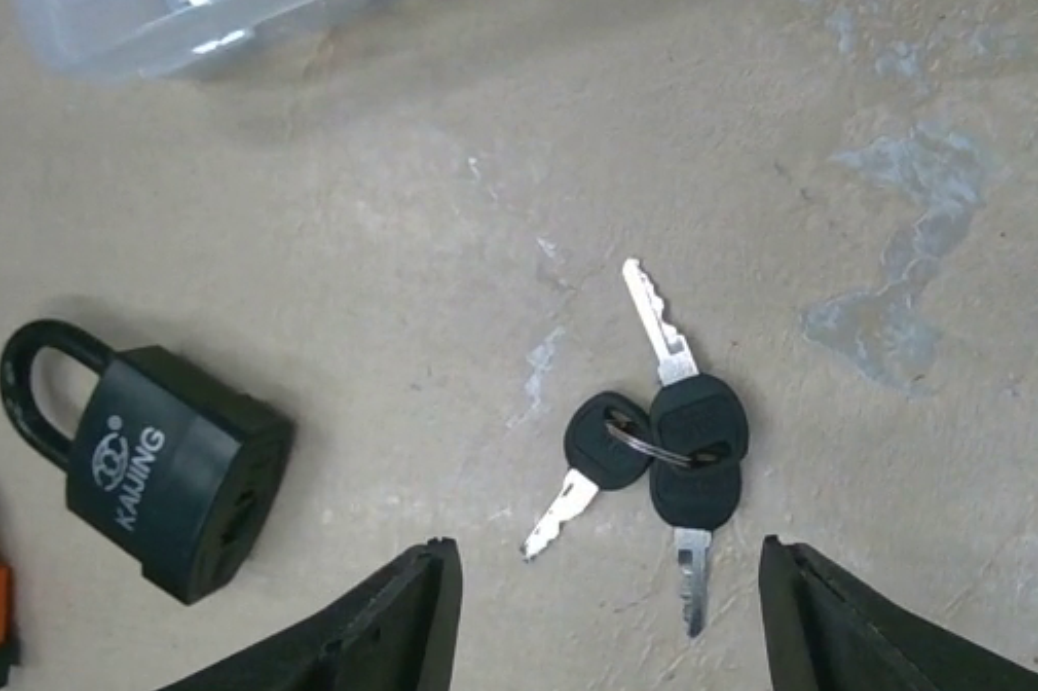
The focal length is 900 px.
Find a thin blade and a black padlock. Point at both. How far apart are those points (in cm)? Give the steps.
Thin blade: at (578, 490), depth ≈ 23.0 cm
Black padlock: at (173, 455), depth ≈ 22.8 cm
Gap across the image ≈ 10.4 cm
Depth gap = 23.0 - 22.8 = 0.2 cm
Straight-line distance = √(gap across the image² + depth gap²) = √(10.4² + 0.2²) = 10.4 cm
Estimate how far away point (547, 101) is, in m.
0.212
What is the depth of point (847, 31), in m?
0.193
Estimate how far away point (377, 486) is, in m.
0.246
